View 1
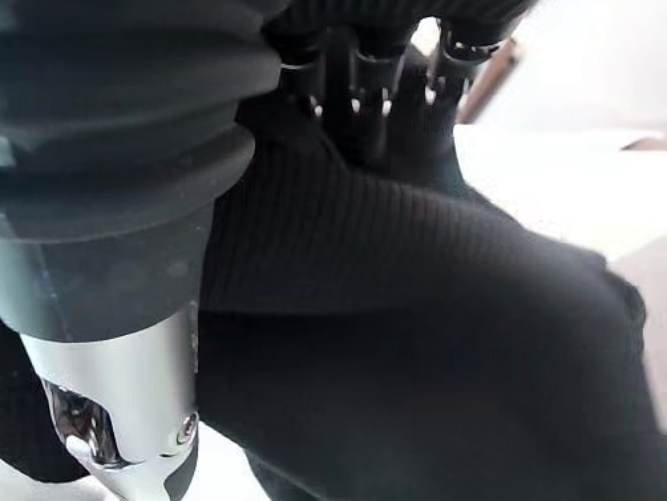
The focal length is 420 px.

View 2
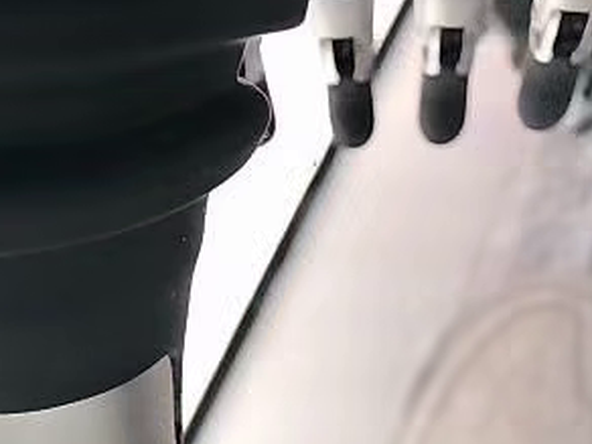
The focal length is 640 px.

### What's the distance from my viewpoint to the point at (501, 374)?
819 mm.

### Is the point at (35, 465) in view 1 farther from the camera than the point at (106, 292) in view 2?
Yes.

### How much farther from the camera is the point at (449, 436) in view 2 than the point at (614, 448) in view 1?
740 mm.

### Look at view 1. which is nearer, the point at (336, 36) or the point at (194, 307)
The point at (194, 307).

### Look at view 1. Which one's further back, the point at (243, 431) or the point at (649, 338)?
The point at (649, 338).

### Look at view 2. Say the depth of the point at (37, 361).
62 mm.

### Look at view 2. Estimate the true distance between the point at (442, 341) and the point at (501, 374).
151 mm.

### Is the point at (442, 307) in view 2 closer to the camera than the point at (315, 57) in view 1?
No.

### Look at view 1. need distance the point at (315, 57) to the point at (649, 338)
328 mm.

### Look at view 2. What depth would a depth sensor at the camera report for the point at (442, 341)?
961 mm.

